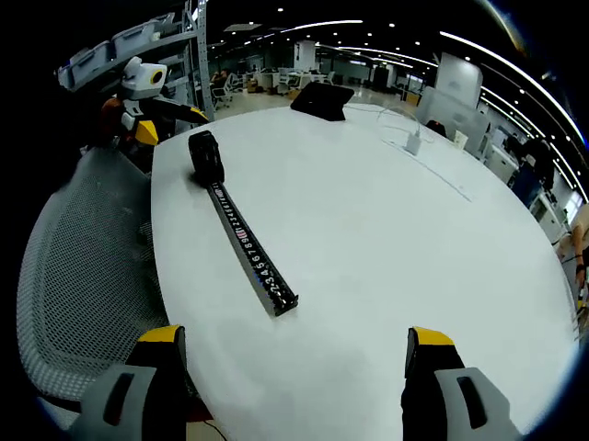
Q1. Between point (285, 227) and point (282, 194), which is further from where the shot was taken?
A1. point (282, 194)

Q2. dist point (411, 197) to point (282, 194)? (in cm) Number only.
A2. 22.8

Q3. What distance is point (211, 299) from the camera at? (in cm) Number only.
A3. 18.0

